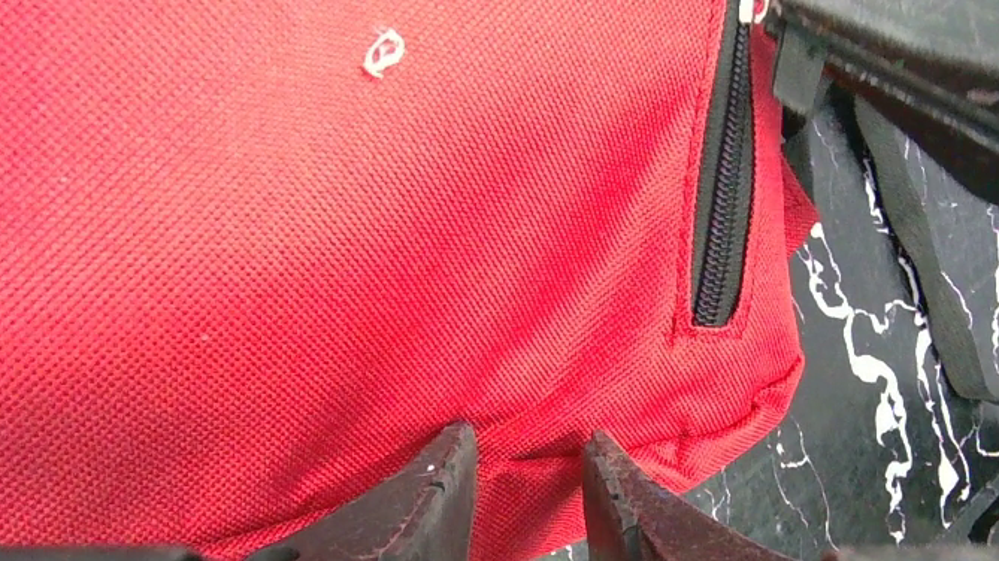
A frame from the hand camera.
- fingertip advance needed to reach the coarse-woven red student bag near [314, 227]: 0.5 inches
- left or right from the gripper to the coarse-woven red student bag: left
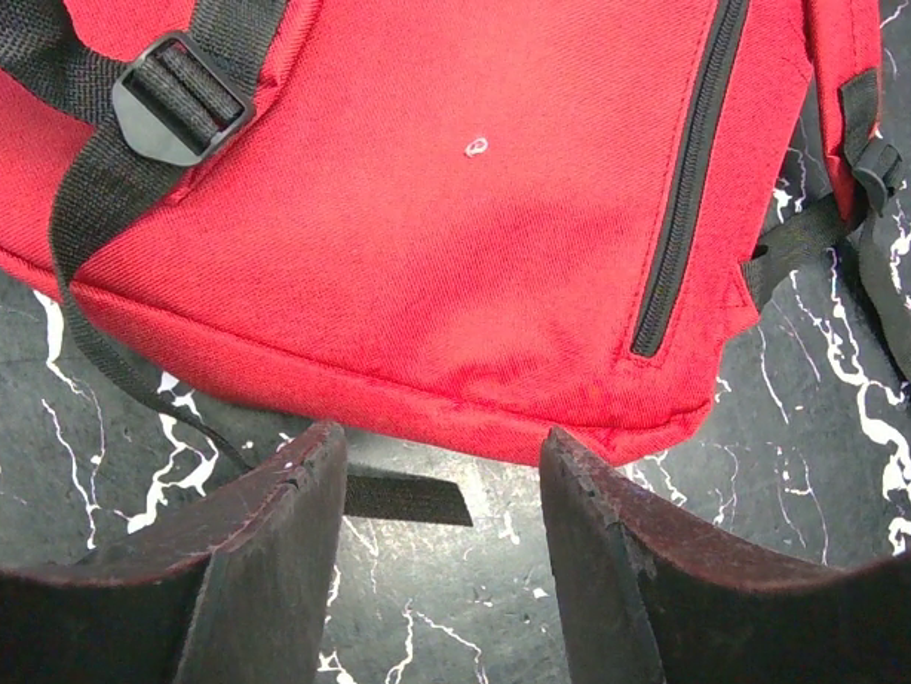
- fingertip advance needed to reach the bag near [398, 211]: 3.4 inches
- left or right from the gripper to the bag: left
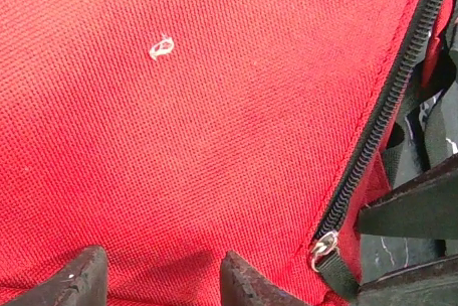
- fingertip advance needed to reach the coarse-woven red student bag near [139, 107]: 0.9 inches
